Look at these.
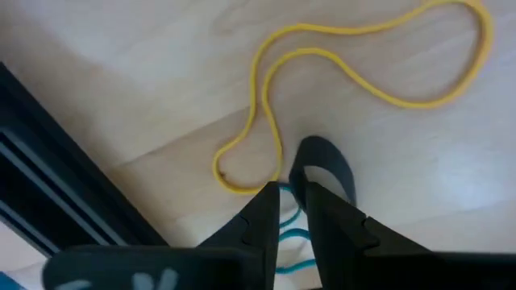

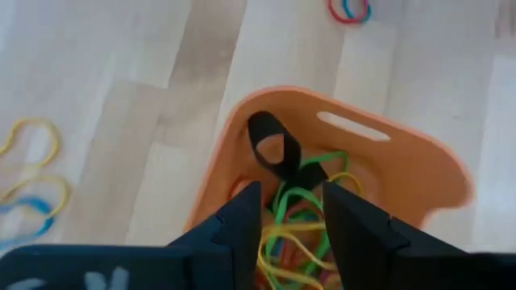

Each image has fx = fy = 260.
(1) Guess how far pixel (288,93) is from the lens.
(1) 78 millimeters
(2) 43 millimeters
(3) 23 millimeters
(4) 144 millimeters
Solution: (4) 144 millimeters
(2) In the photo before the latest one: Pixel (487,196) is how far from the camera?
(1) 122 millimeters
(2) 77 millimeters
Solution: (1) 122 millimeters
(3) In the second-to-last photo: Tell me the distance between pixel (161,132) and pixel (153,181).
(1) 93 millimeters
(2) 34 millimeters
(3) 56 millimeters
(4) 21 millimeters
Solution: (2) 34 millimeters
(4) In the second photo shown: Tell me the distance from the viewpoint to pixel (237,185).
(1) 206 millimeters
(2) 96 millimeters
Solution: (1) 206 millimeters
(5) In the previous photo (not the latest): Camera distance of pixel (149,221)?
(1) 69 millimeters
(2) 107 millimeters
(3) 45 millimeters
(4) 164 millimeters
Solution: (4) 164 millimeters
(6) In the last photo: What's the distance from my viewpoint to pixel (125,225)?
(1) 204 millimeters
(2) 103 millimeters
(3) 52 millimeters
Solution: (1) 204 millimeters
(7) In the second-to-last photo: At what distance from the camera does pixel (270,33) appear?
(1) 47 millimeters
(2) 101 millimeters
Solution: (2) 101 millimeters
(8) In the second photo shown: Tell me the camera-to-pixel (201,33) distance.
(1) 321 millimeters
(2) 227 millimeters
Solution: (2) 227 millimeters
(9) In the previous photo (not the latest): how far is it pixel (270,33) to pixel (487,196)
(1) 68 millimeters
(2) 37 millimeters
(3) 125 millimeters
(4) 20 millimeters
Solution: (3) 125 millimeters
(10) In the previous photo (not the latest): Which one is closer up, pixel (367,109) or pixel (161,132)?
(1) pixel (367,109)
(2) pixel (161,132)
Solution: (1) pixel (367,109)
